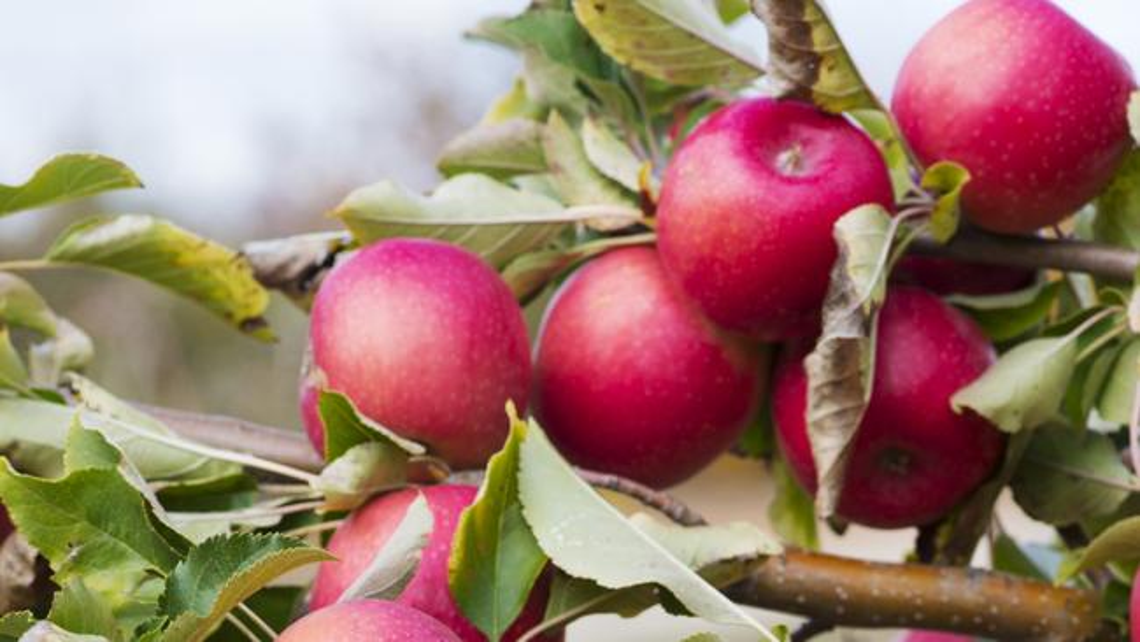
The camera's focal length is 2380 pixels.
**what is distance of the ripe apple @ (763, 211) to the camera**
71.5 cm

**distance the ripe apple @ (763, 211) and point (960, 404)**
8.3 cm

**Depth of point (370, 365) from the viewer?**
71.0 cm

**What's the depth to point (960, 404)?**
71.8 cm

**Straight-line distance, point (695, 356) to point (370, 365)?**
11.2 cm

